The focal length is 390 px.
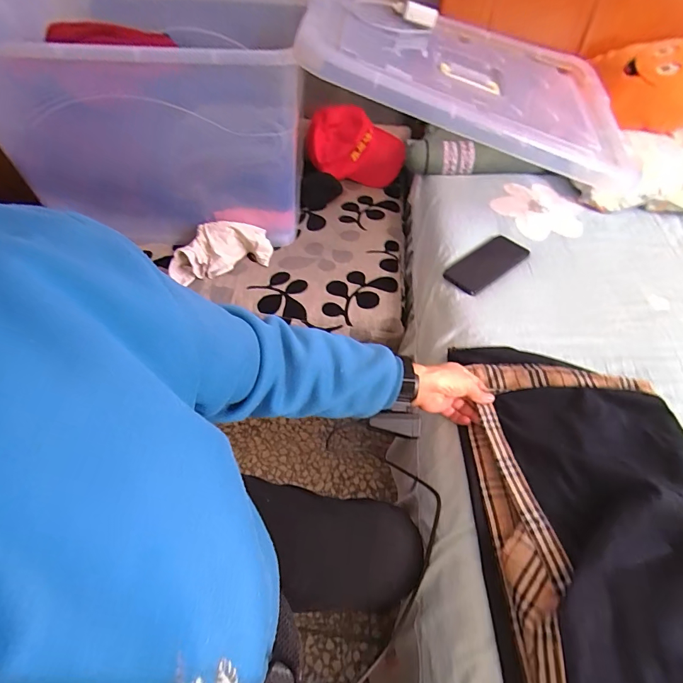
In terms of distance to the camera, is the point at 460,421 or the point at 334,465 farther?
the point at 334,465

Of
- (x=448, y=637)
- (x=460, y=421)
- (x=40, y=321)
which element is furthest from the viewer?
(x=460, y=421)

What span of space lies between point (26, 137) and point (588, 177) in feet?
3.42

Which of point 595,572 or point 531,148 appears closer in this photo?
point 595,572

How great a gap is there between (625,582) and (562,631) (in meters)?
0.08

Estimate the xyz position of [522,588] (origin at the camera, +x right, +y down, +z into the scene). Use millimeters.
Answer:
(189, 258, 411)

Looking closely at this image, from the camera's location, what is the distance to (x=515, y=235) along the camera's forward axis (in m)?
0.81

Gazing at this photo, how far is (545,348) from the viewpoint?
639 mm

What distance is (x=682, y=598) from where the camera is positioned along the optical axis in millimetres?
376

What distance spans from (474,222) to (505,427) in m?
0.48

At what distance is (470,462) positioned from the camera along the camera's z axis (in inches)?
20.98

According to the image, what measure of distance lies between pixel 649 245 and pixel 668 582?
68.2 centimetres

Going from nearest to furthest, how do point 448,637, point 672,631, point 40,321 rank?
point 40,321 < point 672,631 < point 448,637

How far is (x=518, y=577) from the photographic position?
1.375ft

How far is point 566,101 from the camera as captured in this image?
871 millimetres

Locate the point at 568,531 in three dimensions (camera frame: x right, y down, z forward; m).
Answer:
(0.248, 0.207, 0.430)

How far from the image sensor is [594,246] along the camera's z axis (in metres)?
0.80

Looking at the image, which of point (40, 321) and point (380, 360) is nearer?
point (40, 321)

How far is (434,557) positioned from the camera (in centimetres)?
49.1

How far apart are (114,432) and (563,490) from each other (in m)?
0.47

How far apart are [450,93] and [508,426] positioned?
1.776 ft

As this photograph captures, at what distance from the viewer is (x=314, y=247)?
36.09 inches

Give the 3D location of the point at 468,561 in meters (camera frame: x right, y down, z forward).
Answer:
(0.149, 0.259, 0.464)
